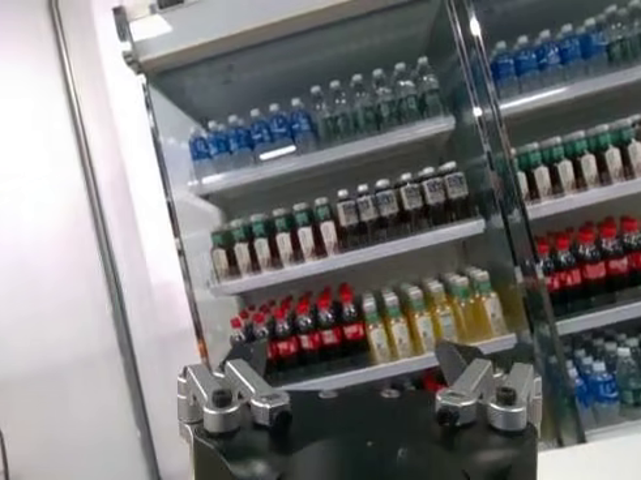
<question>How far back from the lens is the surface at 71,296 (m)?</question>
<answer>approx. 2.033 m</answer>
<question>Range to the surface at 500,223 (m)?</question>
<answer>approx. 1.212 m</answer>
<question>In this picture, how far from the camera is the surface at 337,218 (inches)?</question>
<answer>approx. 54.4 in</answer>
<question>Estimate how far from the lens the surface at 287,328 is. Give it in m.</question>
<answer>approx. 1.346 m</answer>
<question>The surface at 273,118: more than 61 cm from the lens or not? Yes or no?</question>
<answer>yes</answer>
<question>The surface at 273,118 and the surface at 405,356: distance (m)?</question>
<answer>approx. 0.846 m</answer>
